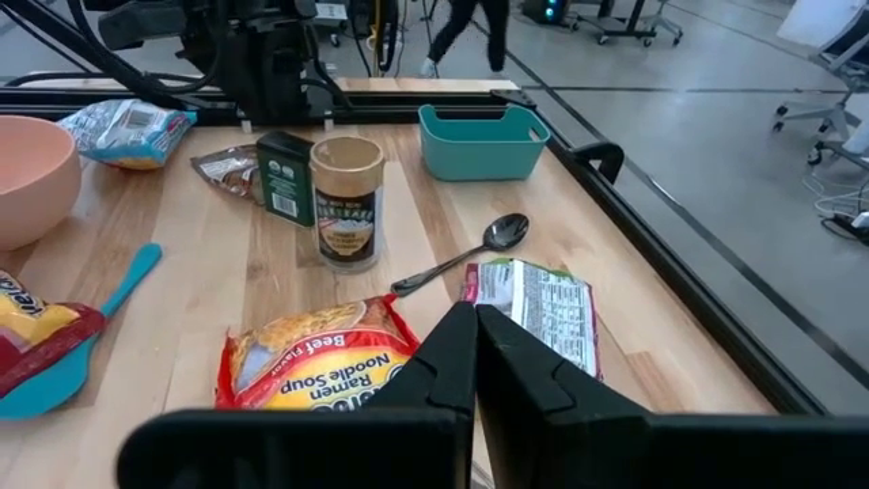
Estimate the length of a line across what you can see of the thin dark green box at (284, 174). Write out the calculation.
Actual size ≈ 8.6 cm
Edge pixels: (283, 132), (286, 218)
Size in pixels = √((286 - 283)² + (218 - 132)²) = 86 px
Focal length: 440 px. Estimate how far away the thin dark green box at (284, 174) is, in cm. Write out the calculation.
Depth = focal length × actual size / size in pixels = 440 × 8.6 / 86 = 44.0 cm
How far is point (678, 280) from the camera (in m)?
0.436
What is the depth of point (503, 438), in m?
0.076
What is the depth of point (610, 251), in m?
0.478
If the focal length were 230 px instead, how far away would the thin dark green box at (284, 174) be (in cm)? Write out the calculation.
Depth = focal length × actual size / size in pixels = 230 × 8.6 / 86 = 23.0 cm
